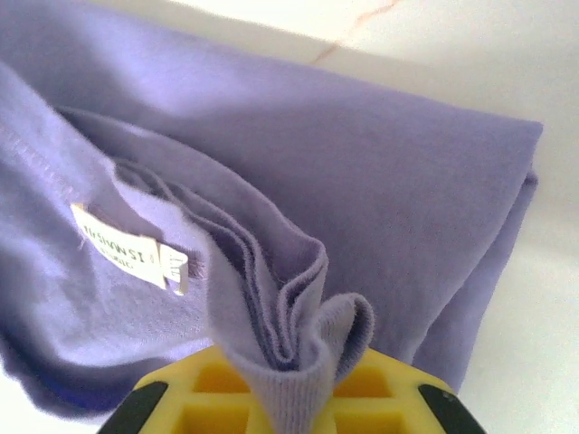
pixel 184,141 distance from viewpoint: 136mm
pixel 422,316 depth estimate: 115mm
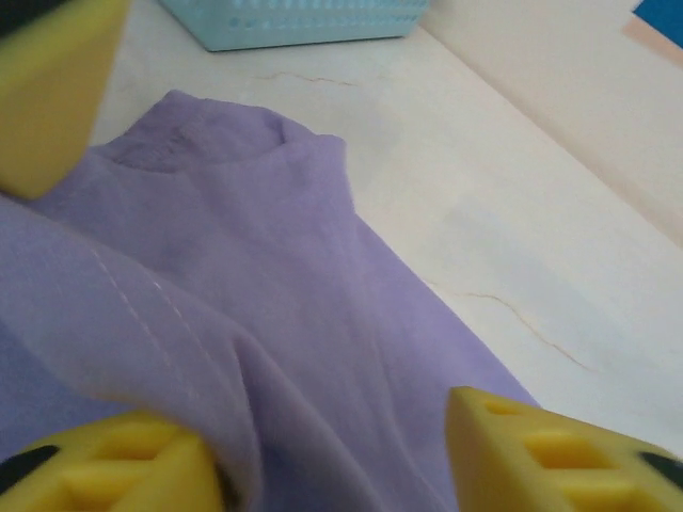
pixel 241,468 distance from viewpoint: 87mm
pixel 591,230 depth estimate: 371mm
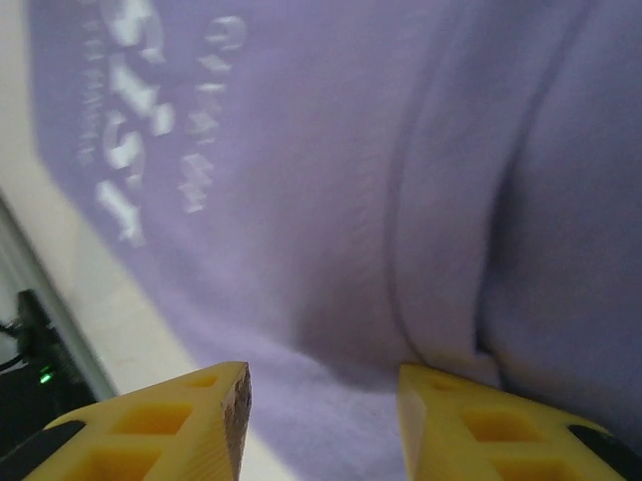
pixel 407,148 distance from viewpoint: 82mm
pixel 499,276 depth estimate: 77mm
